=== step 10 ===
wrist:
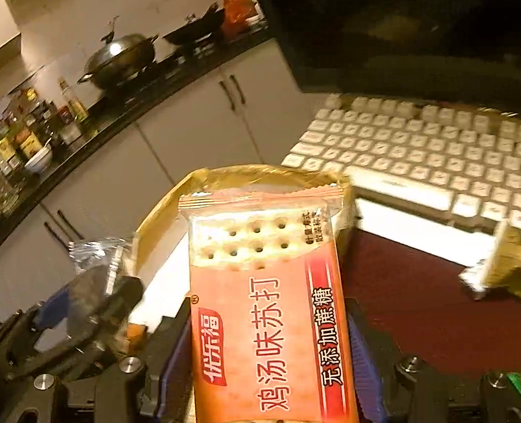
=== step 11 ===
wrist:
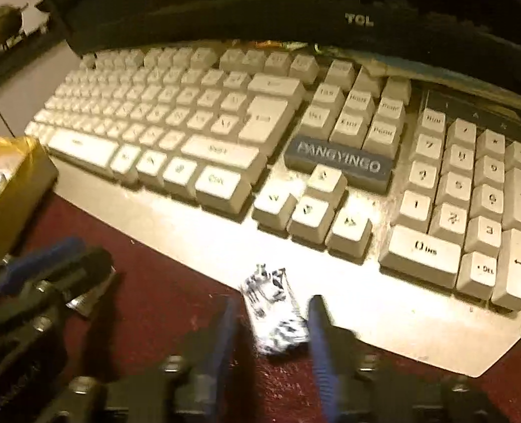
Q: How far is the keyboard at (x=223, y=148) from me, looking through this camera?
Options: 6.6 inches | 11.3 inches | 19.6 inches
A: 6.6 inches
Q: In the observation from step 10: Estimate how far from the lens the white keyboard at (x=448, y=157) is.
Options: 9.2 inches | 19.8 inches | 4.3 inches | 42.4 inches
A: 9.2 inches
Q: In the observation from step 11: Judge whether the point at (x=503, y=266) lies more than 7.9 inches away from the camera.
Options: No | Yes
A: No
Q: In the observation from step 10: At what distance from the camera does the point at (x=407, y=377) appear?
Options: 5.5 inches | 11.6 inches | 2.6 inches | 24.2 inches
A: 2.6 inches
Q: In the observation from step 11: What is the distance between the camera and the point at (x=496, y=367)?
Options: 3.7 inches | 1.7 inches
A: 3.7 inches
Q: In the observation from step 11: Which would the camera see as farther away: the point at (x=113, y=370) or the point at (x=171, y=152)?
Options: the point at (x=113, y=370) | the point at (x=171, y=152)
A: the point at (x=171, y=152)
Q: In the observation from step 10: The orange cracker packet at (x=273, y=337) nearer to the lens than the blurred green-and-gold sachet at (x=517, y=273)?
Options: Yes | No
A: Yes
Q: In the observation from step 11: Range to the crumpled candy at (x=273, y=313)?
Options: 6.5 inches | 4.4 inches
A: 4.4 inches
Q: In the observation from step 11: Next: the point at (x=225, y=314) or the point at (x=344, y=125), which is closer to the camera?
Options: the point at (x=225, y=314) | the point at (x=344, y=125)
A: the point at (x=225, y=314)
